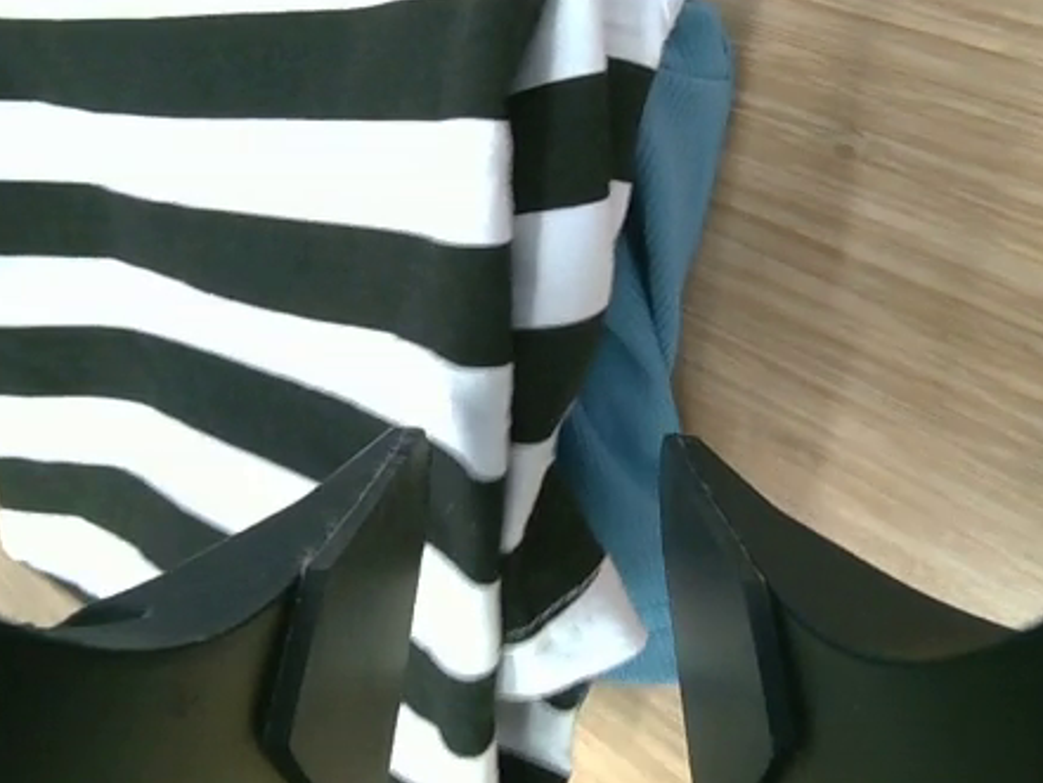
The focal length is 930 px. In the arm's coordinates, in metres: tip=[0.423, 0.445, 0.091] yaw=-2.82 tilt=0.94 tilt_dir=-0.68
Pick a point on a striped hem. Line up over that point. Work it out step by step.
Striped hem: pixel (221, 202)
Where the gripper would land: (709, 399)
Error right in the image ≈ -0.087 m
Error up in the image ≈ 0.040 m
Image right, in the arm's axes = (cos(yaw), sin(yaw)) = (cos(-2.82), sin(-2.82)) = (-0.949, -0.316)
Image up, in the arm's axes = (-sin(yaw), cos(yaw)) = (0.316, -0.949)
Move = error right · image right + error up · image up = -0.087 · (-0.949, -0.316) + 0.040 · (0.316, -0.949) = (0.095, -0.010) m
New position = tip + move = (0.423, 0.445) + (0.095, -0.010) = (0.518, 0.435) m
Length of the move = √(0.095² + (-0.010)²) = 0.096 m
Lined up before moving (within 0.02 m)? 0.096 ≥ 0.02, so no
